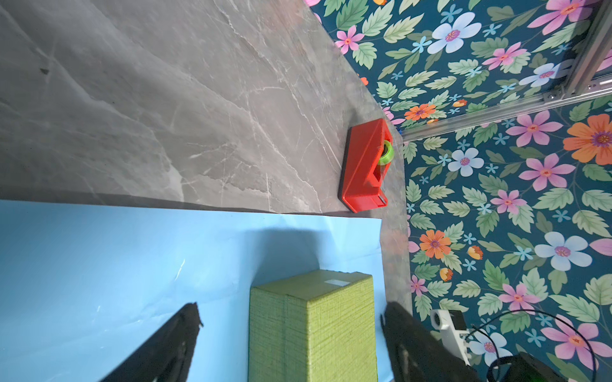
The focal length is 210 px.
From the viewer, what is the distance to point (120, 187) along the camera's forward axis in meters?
0.143

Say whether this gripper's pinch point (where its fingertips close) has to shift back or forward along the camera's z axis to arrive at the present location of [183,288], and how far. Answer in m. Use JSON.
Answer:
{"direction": "forward", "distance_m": 0.073}

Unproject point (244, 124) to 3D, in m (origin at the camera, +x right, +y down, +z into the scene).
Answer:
(-0.053, -0.069, 0.229)

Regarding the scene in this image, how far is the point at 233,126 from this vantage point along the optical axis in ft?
0.717

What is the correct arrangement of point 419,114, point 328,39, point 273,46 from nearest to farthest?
point 273,46
point 328,39
point 419,114

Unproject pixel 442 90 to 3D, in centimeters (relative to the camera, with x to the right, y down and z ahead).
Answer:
(41.7, -26.8, 59.5)

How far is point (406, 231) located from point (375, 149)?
17.40 inches

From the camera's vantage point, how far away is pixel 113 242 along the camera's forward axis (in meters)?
0.138

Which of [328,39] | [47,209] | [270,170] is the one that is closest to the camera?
[47,209]

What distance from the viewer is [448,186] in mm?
713

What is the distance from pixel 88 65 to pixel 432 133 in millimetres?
886

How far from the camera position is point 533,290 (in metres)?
0.555

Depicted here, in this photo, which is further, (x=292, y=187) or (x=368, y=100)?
(x=368, y=100)

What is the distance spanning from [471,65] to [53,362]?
779 mm

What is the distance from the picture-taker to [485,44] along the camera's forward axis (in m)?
0.458

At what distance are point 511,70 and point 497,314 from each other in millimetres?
602

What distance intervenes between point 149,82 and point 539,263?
88.2cm

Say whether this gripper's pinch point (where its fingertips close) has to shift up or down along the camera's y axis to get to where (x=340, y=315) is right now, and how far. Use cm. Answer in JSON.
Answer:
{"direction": "down", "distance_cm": 5.5}

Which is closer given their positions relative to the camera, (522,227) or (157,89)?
(157,89)

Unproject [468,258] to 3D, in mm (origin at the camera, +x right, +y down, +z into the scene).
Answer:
(535, 186, 651)

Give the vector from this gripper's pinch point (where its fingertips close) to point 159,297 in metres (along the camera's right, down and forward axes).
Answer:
(-0.096, 0.020, 0.060)

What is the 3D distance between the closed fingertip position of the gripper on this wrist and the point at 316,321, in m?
0.090

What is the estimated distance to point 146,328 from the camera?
0.147 m

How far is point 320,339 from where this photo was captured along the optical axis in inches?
6.74

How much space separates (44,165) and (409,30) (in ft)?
1.863

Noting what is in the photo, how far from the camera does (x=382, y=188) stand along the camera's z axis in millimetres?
552

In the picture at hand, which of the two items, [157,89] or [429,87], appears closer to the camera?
[157,89]
